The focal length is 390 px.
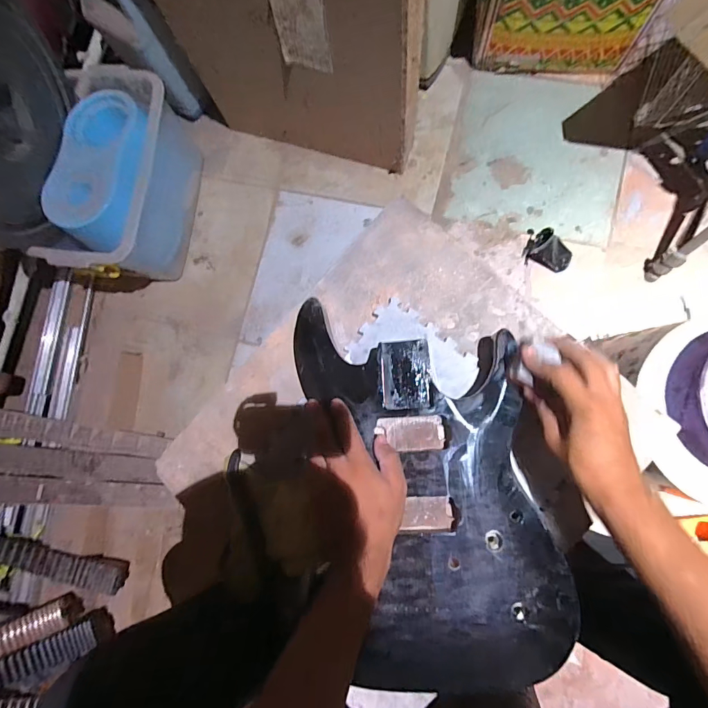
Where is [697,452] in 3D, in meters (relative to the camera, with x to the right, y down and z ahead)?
(0.457, 0.131, 0.517)

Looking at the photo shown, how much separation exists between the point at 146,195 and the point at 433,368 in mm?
734

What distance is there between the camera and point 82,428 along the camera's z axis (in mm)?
884

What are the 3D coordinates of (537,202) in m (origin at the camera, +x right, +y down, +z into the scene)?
(0.429, -0.355, 0.911)

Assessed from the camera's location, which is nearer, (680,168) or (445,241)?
(445,241)

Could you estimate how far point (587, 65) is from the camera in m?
0.89

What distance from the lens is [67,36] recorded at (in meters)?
0.96

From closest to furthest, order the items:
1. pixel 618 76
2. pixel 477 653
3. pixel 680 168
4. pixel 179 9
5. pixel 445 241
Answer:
1. pixel 477 653
2. pixel 445 241
3. pixel 179 9
4. pixel 680 168
5. pixel 618 76

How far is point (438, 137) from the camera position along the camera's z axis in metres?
0.96

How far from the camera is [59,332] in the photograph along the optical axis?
1.01 meters

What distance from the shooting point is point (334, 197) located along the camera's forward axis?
958 millimetres

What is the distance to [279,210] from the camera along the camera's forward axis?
98.3 cm

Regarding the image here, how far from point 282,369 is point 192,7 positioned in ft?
2.37

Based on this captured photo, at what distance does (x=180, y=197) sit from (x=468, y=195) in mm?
691

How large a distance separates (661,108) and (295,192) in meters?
0.82

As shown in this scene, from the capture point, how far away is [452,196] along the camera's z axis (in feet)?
3.08

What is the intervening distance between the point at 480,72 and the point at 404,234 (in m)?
0.74

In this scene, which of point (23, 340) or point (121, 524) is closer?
point (121, 524)

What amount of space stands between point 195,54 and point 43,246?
515 millimetres

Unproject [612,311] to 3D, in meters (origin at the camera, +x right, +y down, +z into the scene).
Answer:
(0.581, -0.096, 0.873)

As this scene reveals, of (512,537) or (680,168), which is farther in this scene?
(680,168)

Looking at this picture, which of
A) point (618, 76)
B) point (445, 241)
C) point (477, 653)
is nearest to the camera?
point (477, 653)

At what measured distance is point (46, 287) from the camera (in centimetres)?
103.2
